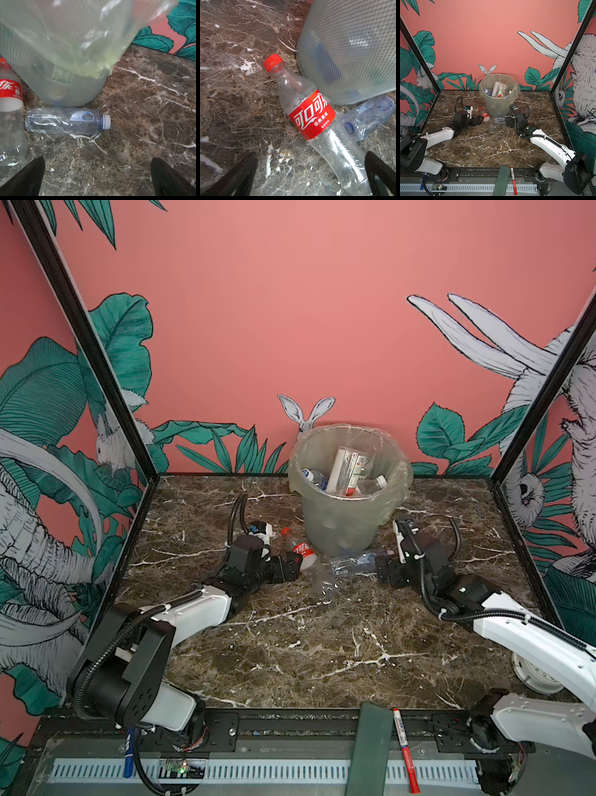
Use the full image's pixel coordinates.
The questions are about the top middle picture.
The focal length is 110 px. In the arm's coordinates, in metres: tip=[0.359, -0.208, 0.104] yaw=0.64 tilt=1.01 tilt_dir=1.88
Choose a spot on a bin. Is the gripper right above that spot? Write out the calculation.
Bin: pixel (377, 50)
Spot straight below the gripper: (281, 156)
Error right in the image: about 0.063 m
Error up in the image: about 0.101 m
Image right, in the arm's axes = (cos(yaw), sin(yaw)) = (cos(0.64), sin(0.64)) = (0.802, 0.597)
Image up, in the arm's axes = (-sin(yaw), cos(yaw)) = (-0.597, 0.802)
Move = error right * image right + error up * image up = 0.063 * (0.802, 0.597) + 0.101 * (-0.597, 0.802) = (-0.010, 0.119) m
New position = tip + move = (0.359, -0.208) + (-0.010, 0.119) = (0.349, -0.089) m
Distance to move = sqrt((-0.010)^2 + 0.119^2) = 0.119 m
Lined up (within 0.02 m)? 0.119 >= 0.02, so no
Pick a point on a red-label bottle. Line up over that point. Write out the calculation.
Red-label bottle: pixel (311, 115)
Spot straight below the gripper: (281, 156)
Error right in the image: about 0.020 m
Error up in the image: about 0.046 m
Image right, in the arm's axes = (cos(yaw), sin(yaw)) = (cos(0.64), sin(0.64)) = (0.802, 0.597)
Image up, in the arm's axes = (-sin(yaw), cos(yaw)) = (-0.597, 0.802)
Move = error right * image right + error up * image up = 0.020 * (0.802, 0.597) + 0.046 * (-0.597, 0.802) = (-0.011, 0.049) m
New position = tip + move = (0.359, -0.208) + (-0.011, 0.049) = (0.348, -0.159) m
Distance to move = sqrt((-0.011)^2 + 0.049^2) = 0.050 m
Lined up before the move (within 0.02 m)? 0.050 >= 0.02, so no
